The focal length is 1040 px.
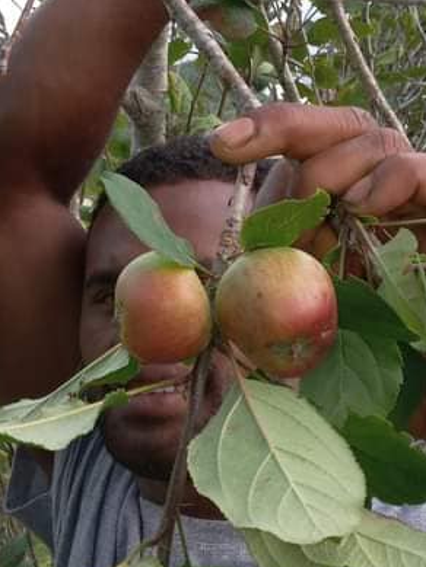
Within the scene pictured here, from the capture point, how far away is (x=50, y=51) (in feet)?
4.88

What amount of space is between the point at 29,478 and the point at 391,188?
4.60 feet

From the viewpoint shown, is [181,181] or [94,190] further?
[94,190]

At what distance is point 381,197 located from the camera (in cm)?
72

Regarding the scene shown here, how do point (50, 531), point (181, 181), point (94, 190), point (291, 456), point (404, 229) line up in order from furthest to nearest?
point (94, 190) → point (50, 531) → point (181, 181) → point (404, 229) → point (291, 456)

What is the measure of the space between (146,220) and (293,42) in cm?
99

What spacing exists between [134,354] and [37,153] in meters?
1.03

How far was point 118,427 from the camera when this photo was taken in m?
1.45

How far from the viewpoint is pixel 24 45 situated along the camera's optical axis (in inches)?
60.5

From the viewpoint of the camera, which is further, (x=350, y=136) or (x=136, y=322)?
(x=350, y=136)

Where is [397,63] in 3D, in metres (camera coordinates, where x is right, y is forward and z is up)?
(0.47, 2.64, 0.56)

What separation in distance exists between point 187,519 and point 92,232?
46cm

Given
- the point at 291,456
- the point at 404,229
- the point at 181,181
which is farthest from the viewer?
the point at 181,181

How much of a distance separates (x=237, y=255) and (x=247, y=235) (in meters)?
0.05

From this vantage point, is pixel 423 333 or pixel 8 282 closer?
pixel 423 333

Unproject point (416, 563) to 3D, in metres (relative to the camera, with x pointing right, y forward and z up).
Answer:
(0.11, 0.59, -0.16)

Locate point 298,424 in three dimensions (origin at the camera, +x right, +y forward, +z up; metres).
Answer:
(0.05, 0.58, -0.08)

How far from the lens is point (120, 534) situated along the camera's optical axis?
59.4 inches

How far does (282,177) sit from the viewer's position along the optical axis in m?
0.82

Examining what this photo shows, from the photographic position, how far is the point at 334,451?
57cm

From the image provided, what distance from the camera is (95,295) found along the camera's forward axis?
1562 millimetres

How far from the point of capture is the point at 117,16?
1.46 metres

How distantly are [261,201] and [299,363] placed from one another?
283 millimetres
